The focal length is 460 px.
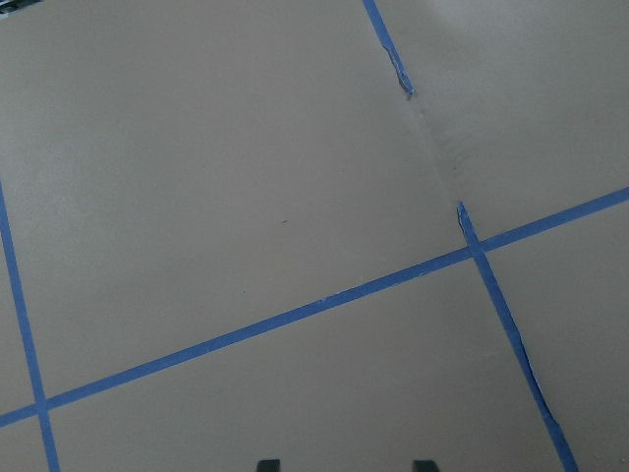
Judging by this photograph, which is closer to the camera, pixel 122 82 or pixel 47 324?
pixel 47 324

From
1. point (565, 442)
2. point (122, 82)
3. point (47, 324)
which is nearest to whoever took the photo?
point (565, 442)

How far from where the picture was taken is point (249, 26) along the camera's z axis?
1.465 ft

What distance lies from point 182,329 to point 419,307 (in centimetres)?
20.6

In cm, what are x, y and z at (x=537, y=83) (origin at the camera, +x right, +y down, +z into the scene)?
(19.3, -13.6, 39.7)

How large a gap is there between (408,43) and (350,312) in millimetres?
250

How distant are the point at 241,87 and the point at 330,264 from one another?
0.191 meters

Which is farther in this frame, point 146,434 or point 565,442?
point 146,434

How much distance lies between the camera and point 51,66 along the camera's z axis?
0.471 metres

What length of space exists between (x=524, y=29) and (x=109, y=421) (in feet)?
1.653

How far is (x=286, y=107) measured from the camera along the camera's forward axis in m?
0.426

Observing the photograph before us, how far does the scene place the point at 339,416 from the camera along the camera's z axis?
0.372m

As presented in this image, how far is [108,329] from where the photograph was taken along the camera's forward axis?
0.412 metres

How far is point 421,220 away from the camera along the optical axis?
39.0 centimetres

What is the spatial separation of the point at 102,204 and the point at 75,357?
0.468 ft

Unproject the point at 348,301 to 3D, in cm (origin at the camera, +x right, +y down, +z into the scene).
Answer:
(2.8, 5.3, 38.7)

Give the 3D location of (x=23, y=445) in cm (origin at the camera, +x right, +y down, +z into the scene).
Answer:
(-25.9, 18.4, 40.3)

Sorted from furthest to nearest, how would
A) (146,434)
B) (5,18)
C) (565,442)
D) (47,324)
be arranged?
(5,18)
(47,324)
(146,434)
(565,442)

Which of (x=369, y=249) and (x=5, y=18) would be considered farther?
(x=5, y=18)

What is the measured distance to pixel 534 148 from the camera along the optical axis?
388 mm

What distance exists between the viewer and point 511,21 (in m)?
0.410

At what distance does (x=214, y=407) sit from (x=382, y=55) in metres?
0.347

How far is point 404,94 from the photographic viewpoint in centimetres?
41.2
